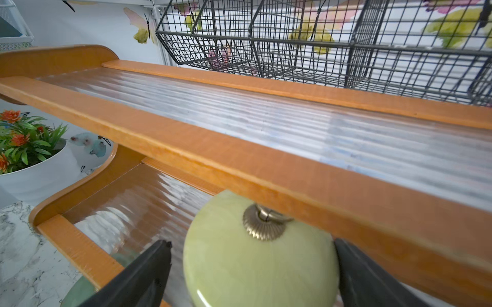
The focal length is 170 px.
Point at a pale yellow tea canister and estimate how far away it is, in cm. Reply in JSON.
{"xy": [255, 265], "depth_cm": 7.2}
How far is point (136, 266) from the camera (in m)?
0.072
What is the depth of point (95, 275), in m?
0.147
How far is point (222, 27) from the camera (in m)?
0.394
